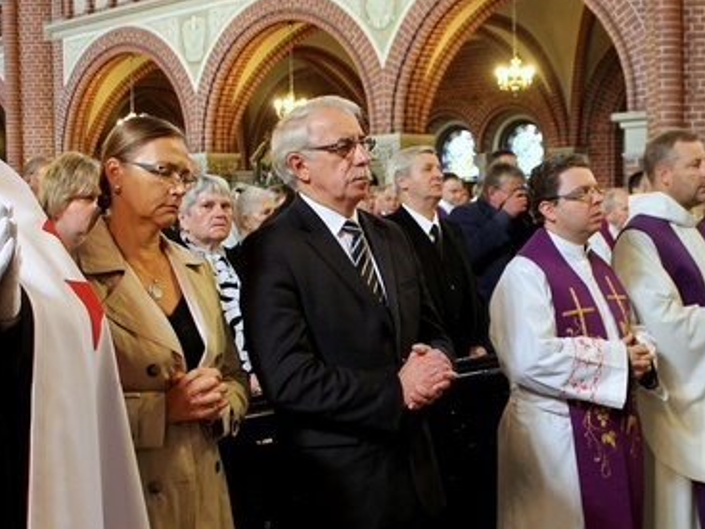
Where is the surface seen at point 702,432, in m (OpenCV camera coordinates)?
(1.27, 0.61, 4.01)

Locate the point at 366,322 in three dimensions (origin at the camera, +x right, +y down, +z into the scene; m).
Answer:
(0.04, 0.15, 2.92)

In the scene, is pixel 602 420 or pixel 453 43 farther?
pixel 453 43

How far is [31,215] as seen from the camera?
228 centimetres

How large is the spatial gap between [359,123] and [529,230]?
3871 mm

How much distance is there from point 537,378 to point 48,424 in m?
1.94

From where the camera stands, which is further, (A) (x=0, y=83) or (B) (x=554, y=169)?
(A) (x=0, y=83)

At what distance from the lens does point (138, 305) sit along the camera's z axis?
8.95ft

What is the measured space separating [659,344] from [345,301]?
1.68m

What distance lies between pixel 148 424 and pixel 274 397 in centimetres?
33

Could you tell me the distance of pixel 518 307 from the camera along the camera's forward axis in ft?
12.2

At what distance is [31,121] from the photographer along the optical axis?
1847 cm

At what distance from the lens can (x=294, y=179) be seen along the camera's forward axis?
307 centimetres

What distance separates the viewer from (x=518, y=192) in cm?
652

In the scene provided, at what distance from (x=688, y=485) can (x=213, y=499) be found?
2062mm

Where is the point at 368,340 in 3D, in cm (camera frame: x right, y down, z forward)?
(4, 20, 292)

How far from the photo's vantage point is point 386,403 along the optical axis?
2756 millimetres

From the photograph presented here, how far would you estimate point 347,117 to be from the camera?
2.99 meters

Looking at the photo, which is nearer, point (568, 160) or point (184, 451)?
point (184, 451)

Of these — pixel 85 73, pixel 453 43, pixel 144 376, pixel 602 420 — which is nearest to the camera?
pixel 144 376

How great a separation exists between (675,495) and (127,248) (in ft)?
7.56

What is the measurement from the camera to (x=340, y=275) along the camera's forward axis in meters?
2.91

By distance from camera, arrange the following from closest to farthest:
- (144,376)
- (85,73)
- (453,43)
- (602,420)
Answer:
(144,376)
(602,420)
(453,43)
(85,73)
